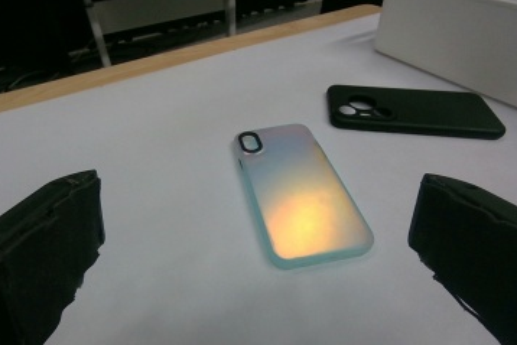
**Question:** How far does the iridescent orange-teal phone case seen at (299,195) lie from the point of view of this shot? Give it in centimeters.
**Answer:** About 24.6cm.

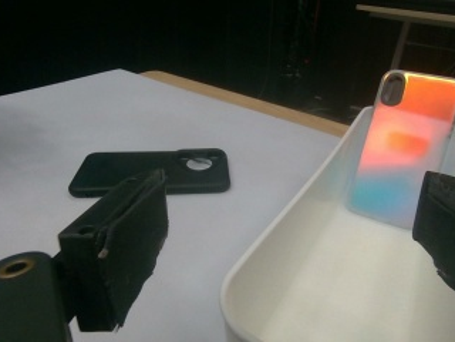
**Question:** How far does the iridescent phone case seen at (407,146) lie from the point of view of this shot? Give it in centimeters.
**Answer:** About 29.7cm.

